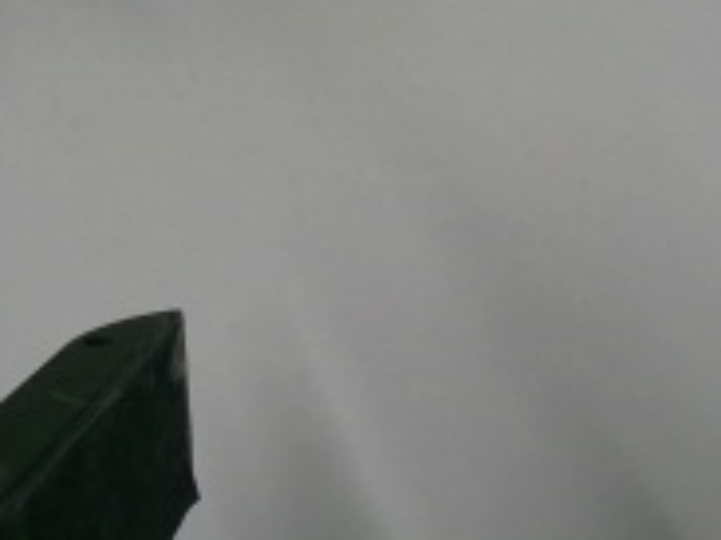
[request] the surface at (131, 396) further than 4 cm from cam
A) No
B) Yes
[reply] B
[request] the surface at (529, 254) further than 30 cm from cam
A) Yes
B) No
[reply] B
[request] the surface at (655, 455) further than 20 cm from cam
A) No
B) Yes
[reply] A
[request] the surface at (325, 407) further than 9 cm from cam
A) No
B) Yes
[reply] B
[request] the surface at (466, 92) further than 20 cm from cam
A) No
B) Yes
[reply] A
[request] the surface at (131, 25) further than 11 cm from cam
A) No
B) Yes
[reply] B
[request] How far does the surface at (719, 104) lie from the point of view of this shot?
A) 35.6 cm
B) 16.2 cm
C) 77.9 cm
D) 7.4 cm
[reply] B
